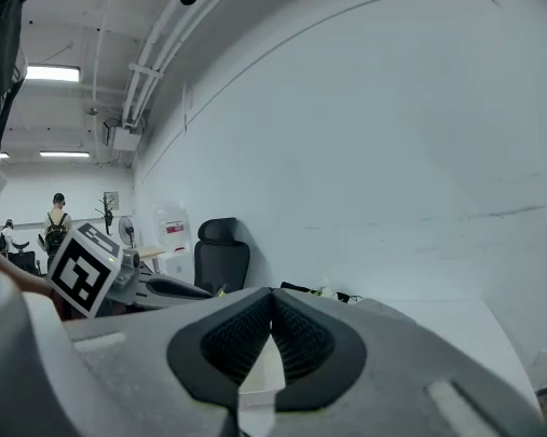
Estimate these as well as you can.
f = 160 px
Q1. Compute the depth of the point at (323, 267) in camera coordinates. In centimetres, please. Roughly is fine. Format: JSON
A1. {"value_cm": 70}

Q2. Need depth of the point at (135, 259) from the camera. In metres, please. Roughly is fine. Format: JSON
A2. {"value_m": 0.17}

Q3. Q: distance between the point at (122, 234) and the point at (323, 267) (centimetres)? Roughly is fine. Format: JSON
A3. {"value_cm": 487}

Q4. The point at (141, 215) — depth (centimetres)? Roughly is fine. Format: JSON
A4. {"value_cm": 327}

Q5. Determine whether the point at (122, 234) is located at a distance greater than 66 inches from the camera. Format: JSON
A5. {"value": true}

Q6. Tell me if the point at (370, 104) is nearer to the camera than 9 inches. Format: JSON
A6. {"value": false}

